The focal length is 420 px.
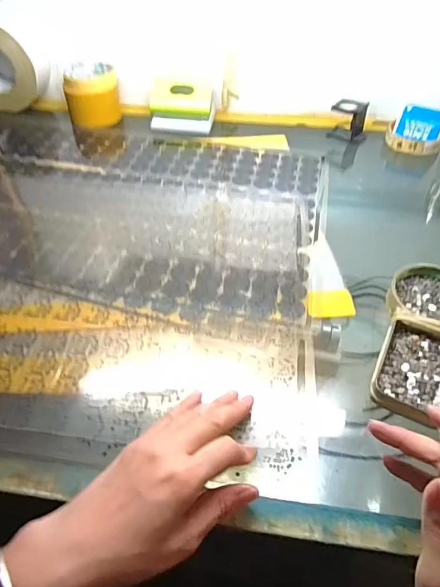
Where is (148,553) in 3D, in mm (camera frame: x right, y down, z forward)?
(-42, 151, 247)

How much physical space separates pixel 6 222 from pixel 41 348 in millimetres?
210

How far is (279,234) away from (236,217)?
6.0 cm

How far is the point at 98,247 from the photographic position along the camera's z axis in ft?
1.556

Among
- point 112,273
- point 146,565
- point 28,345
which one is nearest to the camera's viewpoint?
point 146,565

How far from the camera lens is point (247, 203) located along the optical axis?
0.540 m

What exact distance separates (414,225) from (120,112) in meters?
0.586

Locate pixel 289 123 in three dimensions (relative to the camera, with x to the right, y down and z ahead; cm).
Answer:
(12.1, -29.5, 72.1)

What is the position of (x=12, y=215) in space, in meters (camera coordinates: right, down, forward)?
(-0.258, -0.097, 0.513)

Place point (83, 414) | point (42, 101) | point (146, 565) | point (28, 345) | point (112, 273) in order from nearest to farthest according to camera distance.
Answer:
point (146, 565), point (83, 414), point (28, 345), point (112, 273), point (42, 101)

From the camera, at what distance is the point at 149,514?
24.9 centimetres

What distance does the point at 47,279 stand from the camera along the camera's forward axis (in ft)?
1.434

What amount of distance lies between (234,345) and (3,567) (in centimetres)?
22.5

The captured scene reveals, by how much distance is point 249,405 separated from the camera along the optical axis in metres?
0.333

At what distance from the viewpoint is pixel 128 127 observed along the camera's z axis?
0.719 meters

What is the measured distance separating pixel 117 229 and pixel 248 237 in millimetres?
157

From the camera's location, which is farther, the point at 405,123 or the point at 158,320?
the point at 405,123

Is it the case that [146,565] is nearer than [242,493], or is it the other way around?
[146,565]

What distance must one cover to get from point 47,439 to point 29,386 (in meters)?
0.054

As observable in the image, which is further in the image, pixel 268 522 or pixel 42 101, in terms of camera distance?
pixel 42 101

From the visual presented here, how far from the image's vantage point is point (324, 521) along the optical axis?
29.4cm

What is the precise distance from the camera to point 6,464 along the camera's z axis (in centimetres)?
31.5

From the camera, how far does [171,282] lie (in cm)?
43.9
